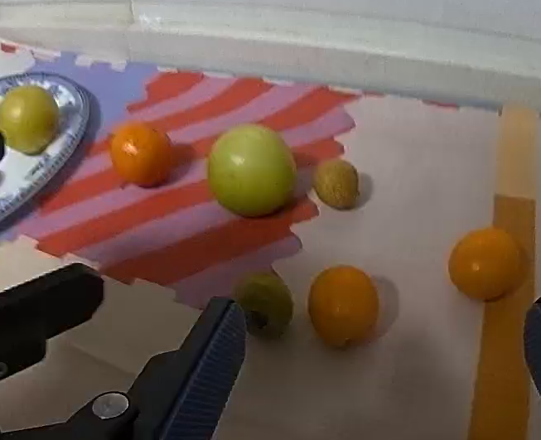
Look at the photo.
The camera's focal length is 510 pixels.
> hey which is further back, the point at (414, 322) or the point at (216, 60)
Farther: the point at (216, 60)
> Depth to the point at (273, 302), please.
Depth: 218 mm.
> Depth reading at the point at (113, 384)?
It's roughly 222 mm from the lens.
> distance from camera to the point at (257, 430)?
It's 200 mm away.
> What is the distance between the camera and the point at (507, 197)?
Approximately 274 mm.
